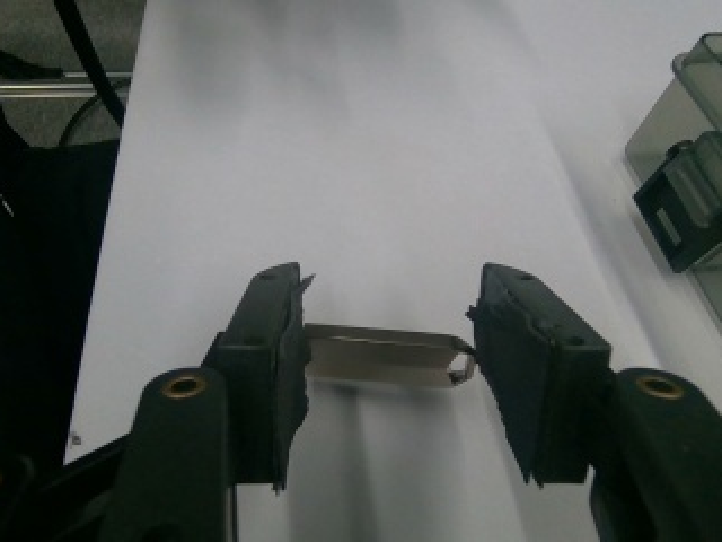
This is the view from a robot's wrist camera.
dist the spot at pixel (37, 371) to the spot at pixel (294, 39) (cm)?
15.6 centimetres

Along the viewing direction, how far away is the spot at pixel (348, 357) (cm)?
9.1 centimetres

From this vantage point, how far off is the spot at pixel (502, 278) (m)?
0.092 metres

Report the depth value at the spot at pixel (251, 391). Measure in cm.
7.0 centimetres

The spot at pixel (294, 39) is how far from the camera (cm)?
19.0 centimetres

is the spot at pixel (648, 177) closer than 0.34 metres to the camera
Yes

